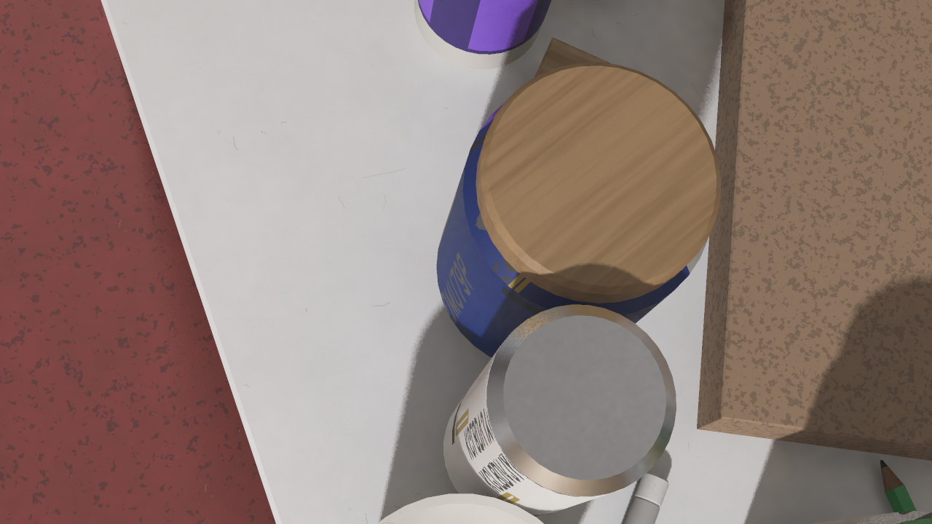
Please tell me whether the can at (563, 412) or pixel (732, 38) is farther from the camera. Pixel (732, 38).
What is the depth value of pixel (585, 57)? 18.7 inches.
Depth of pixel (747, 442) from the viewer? 18.5 inches.
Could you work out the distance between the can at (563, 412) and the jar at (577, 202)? 2.6 inches.
